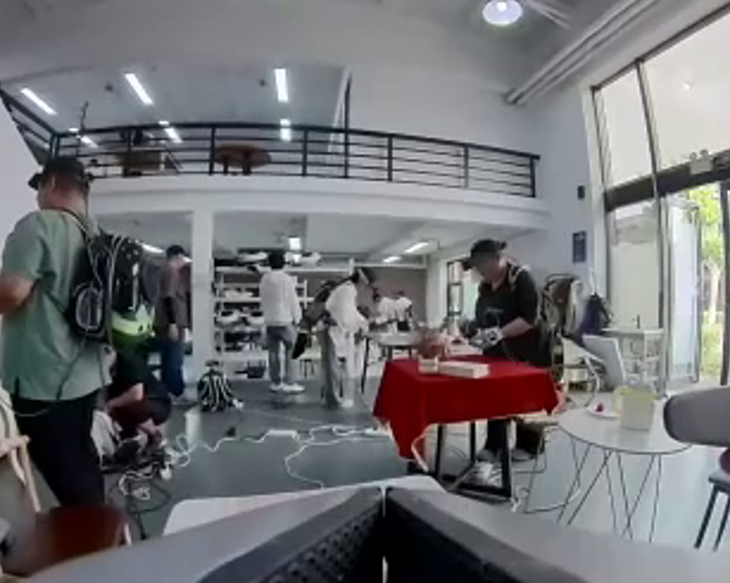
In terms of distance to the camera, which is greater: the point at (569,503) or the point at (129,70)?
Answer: point at (129,70)
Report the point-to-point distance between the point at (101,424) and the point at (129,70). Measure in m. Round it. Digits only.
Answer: 6.1
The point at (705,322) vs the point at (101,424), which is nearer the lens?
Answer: point at (101,424)
